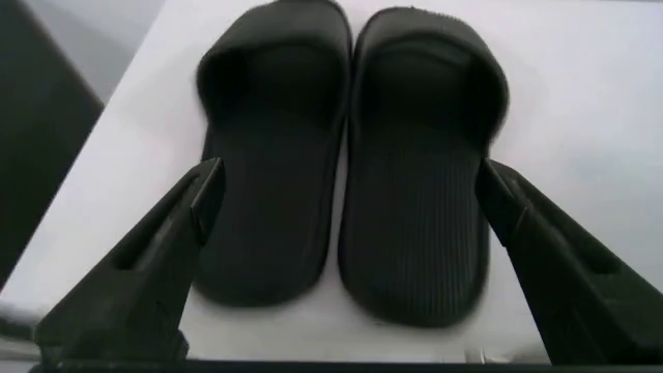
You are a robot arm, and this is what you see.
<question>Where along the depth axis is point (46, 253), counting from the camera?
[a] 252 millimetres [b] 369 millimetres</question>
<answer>[a] 252 millimetres</answer>
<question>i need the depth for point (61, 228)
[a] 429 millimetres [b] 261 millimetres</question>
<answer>[b] 261 millimetres</answer>
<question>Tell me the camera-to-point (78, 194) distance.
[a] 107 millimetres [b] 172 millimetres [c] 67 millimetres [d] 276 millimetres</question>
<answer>[d] 276 millimetres</answer>
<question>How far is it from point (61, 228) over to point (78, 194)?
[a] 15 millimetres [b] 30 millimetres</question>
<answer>[b] 30 millimetres</answer>
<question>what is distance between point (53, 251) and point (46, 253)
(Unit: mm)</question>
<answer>6 millimetres</answer>
